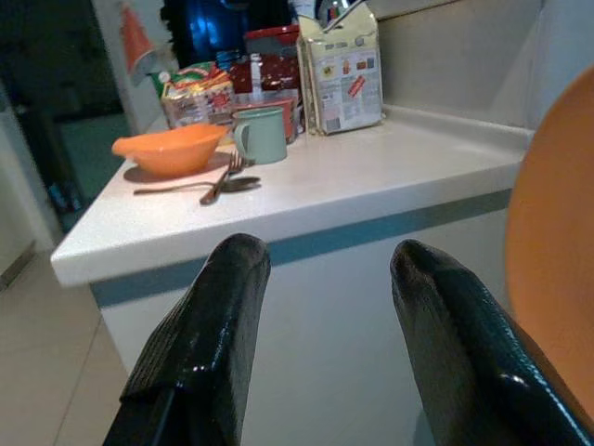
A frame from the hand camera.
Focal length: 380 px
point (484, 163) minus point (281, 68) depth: -30 cm
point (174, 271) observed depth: 43 cm
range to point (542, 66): 44 cm
